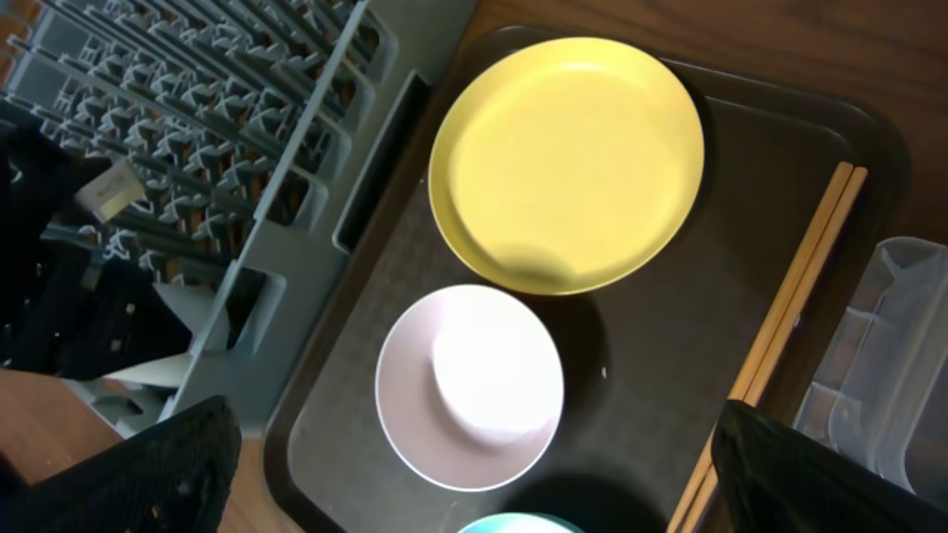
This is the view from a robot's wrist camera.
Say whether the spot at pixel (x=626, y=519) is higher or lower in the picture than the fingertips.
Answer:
The spot at pixel (x=626, y=519) is lower in the picture.
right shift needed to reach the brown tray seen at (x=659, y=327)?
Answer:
yes
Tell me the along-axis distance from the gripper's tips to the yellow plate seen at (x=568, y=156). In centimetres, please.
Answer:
27.1 centimetres in the pointing direction.
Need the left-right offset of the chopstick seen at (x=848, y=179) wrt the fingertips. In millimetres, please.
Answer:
For the chopstick seen at (x=848, y=179): 218 millimetres right.
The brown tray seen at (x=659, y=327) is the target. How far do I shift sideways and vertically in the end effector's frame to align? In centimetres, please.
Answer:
It's 11.7 centimetres right and 8.8 centimetres down.
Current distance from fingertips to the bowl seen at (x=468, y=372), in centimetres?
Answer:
My estimate: 23.9 centimetres.
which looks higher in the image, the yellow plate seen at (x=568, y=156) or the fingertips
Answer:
In the image, the yellow plate seen at (x=568, y=156) appears higher than the fingertips.
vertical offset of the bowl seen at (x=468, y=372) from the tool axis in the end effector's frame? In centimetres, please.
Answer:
Shift 13.3 centimetres down.
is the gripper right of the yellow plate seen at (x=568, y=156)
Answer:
no
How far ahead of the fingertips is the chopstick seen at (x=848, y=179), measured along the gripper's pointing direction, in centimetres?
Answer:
Around 20.1 centimetres forward.
